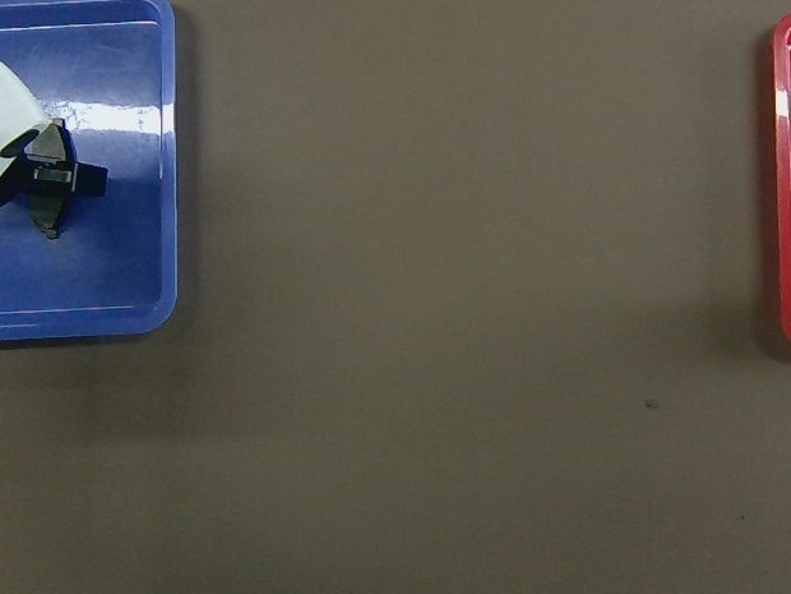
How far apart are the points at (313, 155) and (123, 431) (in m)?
0.316
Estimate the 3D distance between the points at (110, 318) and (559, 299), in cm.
42.6
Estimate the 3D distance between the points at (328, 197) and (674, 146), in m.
0.345
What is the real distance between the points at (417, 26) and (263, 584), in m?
0.552
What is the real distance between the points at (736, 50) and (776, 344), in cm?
29.2
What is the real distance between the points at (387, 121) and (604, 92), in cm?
21.8
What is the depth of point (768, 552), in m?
0.815
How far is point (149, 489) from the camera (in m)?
0.821
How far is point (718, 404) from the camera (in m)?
0.835
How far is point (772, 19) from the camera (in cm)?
87.4
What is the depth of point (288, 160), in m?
0.861
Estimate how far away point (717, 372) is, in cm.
83.9
